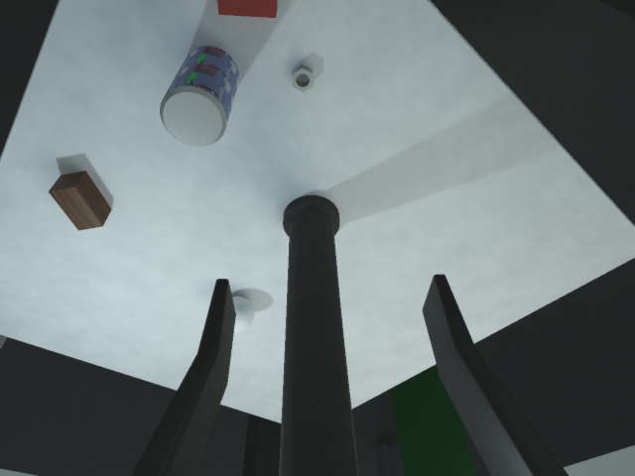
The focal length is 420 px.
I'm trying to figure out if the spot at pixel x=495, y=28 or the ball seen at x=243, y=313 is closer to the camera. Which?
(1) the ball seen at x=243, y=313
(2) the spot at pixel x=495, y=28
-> (1) the ball seen at x=243, y=313
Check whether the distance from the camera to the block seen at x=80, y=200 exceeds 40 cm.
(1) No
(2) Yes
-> (2) Yes
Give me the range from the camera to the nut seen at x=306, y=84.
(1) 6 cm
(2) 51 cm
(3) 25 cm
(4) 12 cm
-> (2) 51 cm
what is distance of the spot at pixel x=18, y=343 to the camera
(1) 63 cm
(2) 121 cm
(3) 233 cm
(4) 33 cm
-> (3) 233 cm
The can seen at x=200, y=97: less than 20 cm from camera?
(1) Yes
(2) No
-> (2) No
